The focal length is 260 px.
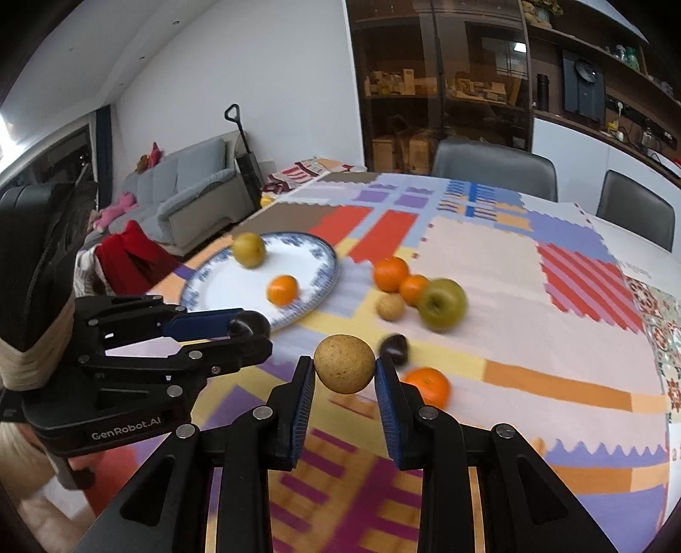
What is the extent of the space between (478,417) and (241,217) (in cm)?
230.4

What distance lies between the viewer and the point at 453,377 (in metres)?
0.202

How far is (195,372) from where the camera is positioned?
0.340 feet

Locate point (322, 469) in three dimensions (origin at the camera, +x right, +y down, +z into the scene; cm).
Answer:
(-1.6, 12.6, 15.7)

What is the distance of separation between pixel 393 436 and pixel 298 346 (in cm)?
18.0

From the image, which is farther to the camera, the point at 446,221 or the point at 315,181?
the point at 315,181

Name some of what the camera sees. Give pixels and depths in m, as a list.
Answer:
- tan round fruit (345,364): 0.110 m

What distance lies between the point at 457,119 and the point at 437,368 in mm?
1278

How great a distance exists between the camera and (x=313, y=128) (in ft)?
5.107

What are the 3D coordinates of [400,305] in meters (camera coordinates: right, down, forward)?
(0.054, 0.012, 0.248)

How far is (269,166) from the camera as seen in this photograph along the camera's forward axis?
6.290 ft

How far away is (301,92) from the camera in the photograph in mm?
1397

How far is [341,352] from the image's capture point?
0.112m

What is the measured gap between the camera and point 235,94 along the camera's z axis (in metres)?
1.548

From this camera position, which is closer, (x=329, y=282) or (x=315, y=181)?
(x=329, y=282)

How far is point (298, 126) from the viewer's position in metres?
1.580

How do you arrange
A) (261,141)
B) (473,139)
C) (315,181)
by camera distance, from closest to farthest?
(315,181) → (473,139) → (261,141)

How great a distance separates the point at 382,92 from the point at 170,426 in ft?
4.881
